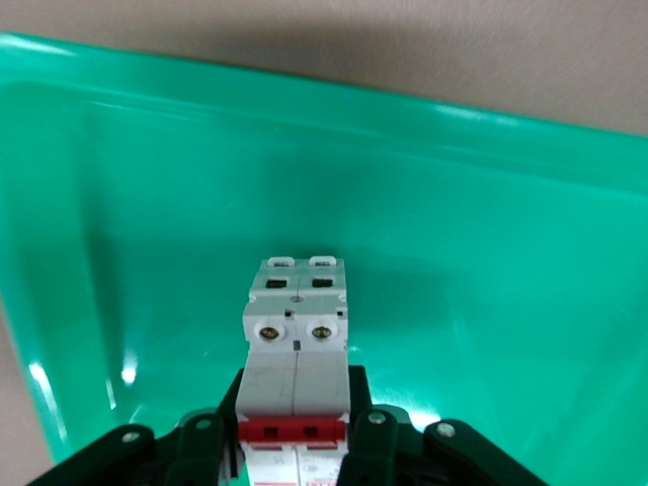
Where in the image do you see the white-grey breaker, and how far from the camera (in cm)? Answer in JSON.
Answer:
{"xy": [296, 324], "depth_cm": 13.6}

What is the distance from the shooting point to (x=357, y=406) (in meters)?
0.126

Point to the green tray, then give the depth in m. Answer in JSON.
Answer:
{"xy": [477, 253], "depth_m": 0.175}

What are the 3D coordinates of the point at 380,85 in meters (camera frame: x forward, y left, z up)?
(0.148, -0.020, 0.060)

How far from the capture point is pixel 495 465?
0.093 meters

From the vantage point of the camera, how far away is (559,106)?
5.71 inches

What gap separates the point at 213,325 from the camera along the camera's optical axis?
211mm

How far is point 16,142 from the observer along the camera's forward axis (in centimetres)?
15.0

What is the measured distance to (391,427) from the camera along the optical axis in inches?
4.41

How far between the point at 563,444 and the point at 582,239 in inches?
5.31

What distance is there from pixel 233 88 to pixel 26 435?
0.996 ft

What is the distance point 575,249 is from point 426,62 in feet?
0.339

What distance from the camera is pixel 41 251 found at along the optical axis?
17.4cm

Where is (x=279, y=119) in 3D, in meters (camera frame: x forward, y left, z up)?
(0.134, 0.016, 0.043)

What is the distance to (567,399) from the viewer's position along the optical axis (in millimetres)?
210

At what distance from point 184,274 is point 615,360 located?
221 millimetres

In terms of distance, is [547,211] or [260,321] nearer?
[260,321]

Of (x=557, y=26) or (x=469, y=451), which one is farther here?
(x=557, y=26)

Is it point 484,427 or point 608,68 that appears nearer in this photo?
point 608,68
